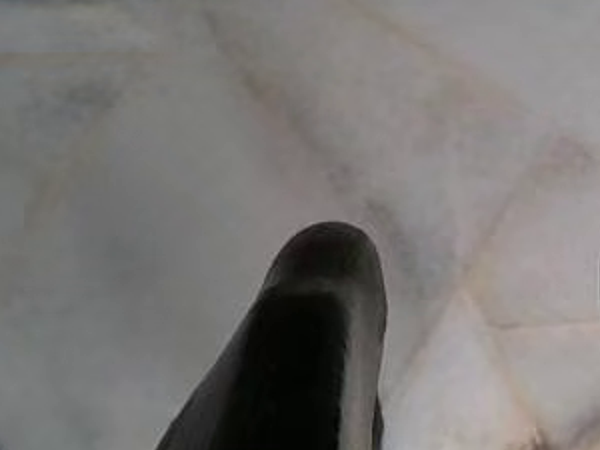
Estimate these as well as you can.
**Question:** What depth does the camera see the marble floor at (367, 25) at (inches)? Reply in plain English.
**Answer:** The marble floor at (367, 25) sits 25.9 in from the camera.

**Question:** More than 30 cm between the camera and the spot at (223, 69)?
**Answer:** yes

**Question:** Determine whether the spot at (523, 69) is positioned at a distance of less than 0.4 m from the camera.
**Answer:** no

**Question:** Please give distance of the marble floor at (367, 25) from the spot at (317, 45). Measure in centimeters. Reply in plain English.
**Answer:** The 3D distance between the marble floor at (367, 25) and the spot at (317, 45) comes to 4.5 cm.

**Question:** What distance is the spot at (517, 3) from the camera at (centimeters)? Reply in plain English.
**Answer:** The distance between the lens and the spot at (517, 3) is 64.5 cm.

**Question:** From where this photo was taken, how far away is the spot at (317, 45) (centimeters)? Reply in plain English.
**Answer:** The range from the camera to the spot at (317, 45) is 66.2 cm.

